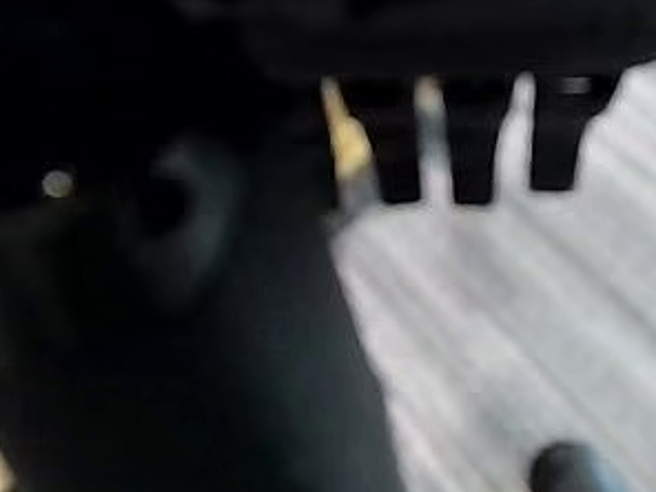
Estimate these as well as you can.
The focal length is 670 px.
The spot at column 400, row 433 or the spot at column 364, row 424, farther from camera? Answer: the spot at column 400, row 433
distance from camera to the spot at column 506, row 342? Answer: 22.7 inches
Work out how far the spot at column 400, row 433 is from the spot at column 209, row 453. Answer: 21.2 inches
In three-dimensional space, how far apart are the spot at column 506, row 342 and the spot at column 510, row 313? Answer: 1.0 inches
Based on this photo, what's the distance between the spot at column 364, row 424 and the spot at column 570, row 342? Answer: 19.5 inches
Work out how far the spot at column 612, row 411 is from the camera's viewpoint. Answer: 20.4 inches
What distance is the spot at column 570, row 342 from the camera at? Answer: 21.6 inches
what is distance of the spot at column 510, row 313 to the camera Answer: 22.8 inches
